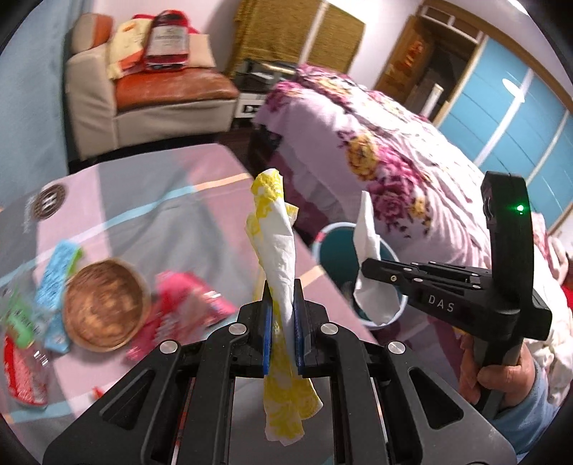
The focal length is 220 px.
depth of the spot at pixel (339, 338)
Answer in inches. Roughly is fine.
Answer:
3 inches
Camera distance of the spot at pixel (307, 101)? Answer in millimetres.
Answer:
622 millimetres
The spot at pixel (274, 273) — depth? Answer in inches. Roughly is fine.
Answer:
4 inches
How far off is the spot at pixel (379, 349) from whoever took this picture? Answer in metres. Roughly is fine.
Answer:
0.07 metres
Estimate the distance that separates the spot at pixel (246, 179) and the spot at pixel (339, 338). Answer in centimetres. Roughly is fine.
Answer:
35 centimetres
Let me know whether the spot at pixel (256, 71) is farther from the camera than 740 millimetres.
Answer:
Yes
